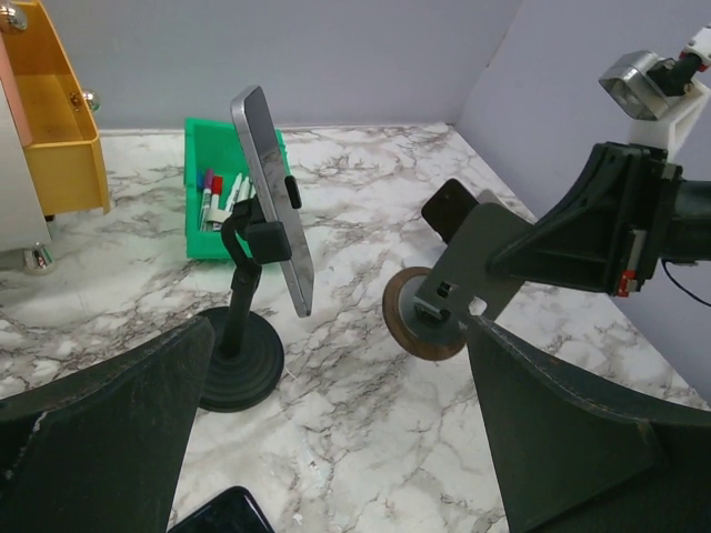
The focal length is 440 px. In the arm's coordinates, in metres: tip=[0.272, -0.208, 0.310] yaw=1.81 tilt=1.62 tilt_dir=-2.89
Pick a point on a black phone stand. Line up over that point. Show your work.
Black phone stand: at (246, 369)
Going straight down, the gripper lands at: (233, 526)
Offset right in the image ≈ -0.014 m, after correcting for the viewing angle (in raw pixels, the point is right of the landing spot)
Offset up in the image ≈ 0.132 m
Image right, in the arm's axes = (cos(yaw), sin(yaw)) = (cos(1.81), sin(1.81)) = (-0.237, 0.972)
Image up, in the arm's axes = (-sin(yaw), cos(yaw)) = (-0.972, -0.237)
Move = offset right · image right + offset up · image up = -0.014 · (-0.237, 0.972) + 0.132 · (-0.972, -0.237) = (-0.125, -0.045) m
New position = tip + move = (0.272, -0.208) + (-0.125, -0.045) = (0.147, -0.253) m
Distance to move = √((-0.125)² + (-0.045)²) = 0.133 m
Lined up to begin with (within 0.02 m)? 0.133 ≥ 0.02, so no
